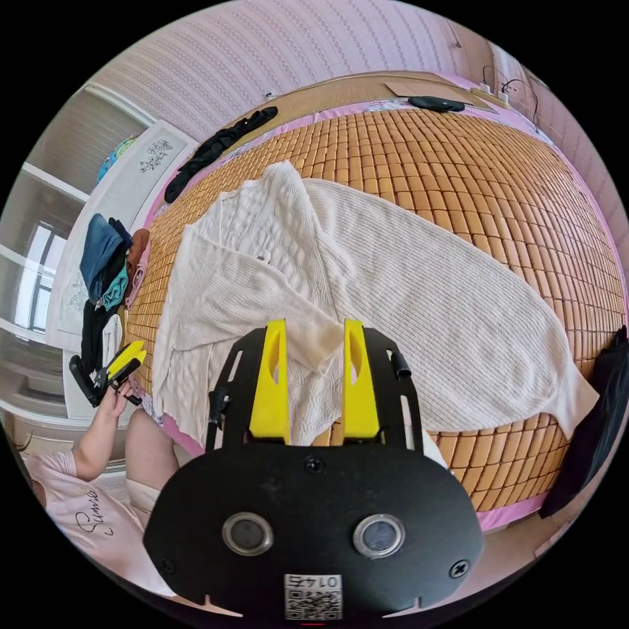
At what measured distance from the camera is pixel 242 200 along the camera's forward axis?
1.041 feet

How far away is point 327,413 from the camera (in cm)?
17.8

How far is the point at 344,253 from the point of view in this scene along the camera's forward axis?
20.4cm

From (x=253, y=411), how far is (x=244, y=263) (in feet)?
0.862

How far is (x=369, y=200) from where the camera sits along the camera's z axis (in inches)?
8.24

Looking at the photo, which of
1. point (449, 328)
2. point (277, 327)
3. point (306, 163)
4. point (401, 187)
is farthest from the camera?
point (306, 163)

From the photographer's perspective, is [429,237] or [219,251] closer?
[429,237]

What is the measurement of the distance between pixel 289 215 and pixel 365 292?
0.171m

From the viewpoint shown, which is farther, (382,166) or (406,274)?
(382,166)

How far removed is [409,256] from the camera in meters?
0.180

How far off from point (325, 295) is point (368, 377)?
0.454 ft

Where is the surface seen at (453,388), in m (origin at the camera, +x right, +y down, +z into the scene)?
(0.132, 0.064, 0.141)

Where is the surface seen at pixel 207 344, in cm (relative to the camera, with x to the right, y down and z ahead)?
(-17.8, 3.8, 26.9)

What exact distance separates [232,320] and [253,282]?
6.6cm

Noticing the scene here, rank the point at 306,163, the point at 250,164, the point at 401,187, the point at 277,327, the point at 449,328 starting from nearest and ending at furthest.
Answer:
the point at 277,327 → the point at 449,328 → the point at 401,187 → the point at 306,163 → the point at 250,164

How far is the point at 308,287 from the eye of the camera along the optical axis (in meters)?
0.214

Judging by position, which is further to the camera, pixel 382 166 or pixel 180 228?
pixel 180 228

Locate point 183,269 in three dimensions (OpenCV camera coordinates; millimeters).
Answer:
(-306, -118, 351)

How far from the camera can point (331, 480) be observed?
0.129 ft

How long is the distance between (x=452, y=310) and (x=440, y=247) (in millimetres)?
73

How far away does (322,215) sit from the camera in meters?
0.228

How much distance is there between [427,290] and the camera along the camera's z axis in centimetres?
16.8

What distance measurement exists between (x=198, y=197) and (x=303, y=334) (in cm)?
64.2
